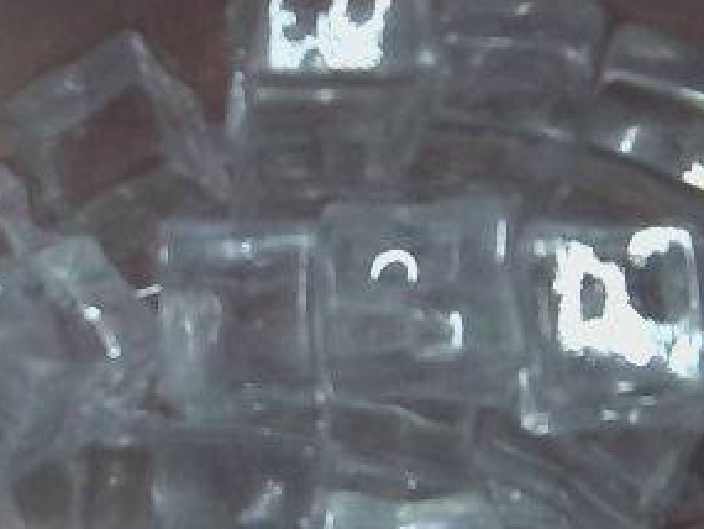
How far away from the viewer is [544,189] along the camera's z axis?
0.146 meters

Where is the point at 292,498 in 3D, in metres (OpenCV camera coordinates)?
(-0.008, 0.031, 0.153)

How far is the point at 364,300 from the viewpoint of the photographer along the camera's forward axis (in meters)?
0.147

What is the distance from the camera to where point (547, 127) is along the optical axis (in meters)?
0.142

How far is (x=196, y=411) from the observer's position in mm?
151

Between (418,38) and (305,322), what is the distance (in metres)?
0.039

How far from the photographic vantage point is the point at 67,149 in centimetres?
14.6

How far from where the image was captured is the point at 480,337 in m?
0.147

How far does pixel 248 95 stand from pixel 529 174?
0.120ft

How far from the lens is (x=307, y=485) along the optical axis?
153 mm

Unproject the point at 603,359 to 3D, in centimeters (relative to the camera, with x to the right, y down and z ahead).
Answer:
(3.1, 1.2, 14.7)

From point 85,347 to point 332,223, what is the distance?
0.118ft

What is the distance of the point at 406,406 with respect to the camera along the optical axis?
0.493ft

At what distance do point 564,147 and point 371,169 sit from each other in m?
0.024

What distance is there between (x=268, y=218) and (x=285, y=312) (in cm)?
1.2

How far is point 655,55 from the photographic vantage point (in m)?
0.135

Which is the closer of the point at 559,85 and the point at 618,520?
the point at 559,85

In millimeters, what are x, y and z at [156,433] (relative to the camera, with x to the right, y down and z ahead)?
(-26, 23, 152)
